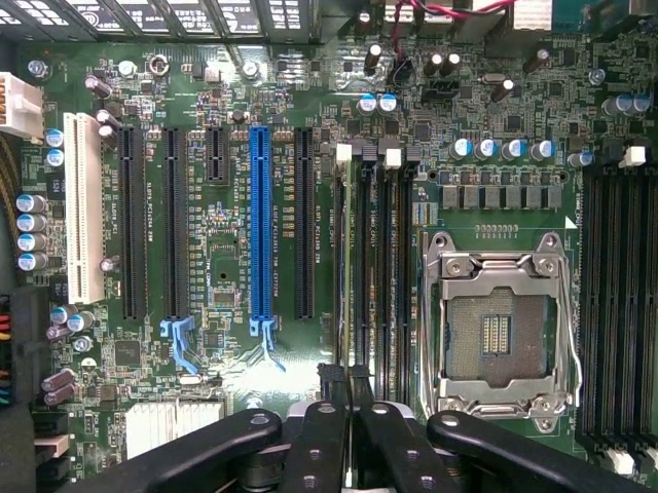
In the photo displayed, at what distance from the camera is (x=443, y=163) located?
0.20 meters

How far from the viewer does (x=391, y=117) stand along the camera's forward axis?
19.7 cm

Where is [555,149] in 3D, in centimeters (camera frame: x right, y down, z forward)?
(11.3, -5.1, 20.0)

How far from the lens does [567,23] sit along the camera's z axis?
0.19 meters

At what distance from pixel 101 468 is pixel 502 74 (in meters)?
0.28

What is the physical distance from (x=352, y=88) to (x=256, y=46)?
0.164 ft

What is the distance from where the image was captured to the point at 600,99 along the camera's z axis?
7.90 inches

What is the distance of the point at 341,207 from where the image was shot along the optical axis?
0.20m

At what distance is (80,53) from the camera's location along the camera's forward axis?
19.0cm

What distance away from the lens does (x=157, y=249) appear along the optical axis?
196 mm

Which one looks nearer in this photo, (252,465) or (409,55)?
(252,465)

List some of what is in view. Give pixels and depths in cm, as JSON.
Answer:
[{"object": "processor socket", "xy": [496, 333], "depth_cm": 20.1}, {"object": "thin green memory strip", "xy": [348, 258], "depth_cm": 19.4}]

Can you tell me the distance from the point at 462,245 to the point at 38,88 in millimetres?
217

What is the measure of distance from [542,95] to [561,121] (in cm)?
1.7

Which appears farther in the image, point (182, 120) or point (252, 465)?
point (182, 120)

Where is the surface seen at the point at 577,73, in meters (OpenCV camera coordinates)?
(0.124, -0.089, 0.200)

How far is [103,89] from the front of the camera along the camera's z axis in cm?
18.6
